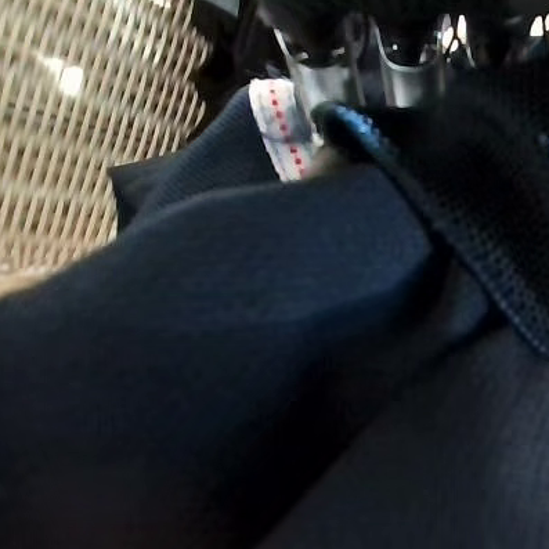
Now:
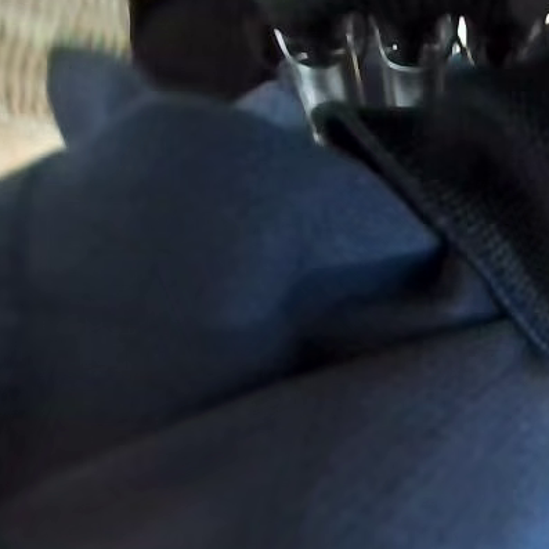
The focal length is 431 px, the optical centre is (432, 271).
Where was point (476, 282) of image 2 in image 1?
moved
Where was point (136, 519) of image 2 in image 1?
out of view
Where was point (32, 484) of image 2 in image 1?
out of view
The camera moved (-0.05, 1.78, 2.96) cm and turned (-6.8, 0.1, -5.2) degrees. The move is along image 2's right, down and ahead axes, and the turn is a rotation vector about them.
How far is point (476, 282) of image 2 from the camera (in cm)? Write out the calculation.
Same point in image 1: it moved, so can't triangulate
Depth ≈ 6.5 cm
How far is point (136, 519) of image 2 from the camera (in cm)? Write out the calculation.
Same point in image 1: out of view, so can't triangulate
Depth ≈ 5.2 cm
